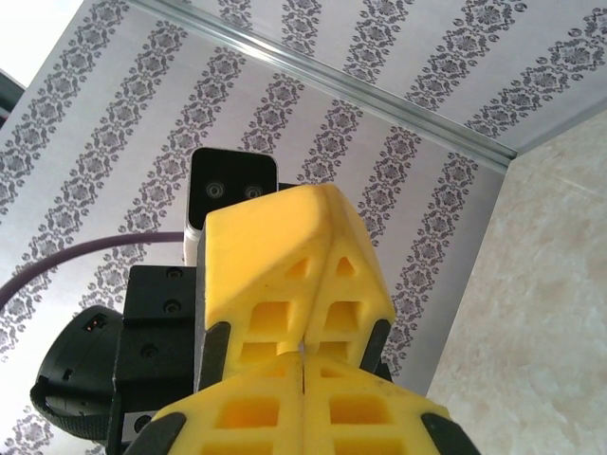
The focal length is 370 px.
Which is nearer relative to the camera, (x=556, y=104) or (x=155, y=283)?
(x=155, y=283)

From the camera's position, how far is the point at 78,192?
0.722m

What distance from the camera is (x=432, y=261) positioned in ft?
2.458

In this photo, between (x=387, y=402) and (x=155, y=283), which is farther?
(x=155, y=283)

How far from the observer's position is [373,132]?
780 millimetres

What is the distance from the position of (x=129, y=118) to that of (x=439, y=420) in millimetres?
825

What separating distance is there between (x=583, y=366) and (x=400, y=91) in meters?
0.563

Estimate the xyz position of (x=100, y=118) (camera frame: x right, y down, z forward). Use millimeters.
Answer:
(-410, -229, 745)

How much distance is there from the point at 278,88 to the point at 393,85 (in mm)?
234

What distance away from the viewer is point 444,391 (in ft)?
1.962

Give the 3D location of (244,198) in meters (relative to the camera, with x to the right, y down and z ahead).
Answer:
(-0.028, -0.016, 0.179)

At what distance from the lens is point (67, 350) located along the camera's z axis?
0.190 metres

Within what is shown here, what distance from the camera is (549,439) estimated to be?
373mm

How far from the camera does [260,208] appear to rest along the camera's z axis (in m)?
0.096

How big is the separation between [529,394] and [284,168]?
548mm

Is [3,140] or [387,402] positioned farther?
[3,140]

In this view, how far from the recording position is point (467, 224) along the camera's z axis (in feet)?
2.479
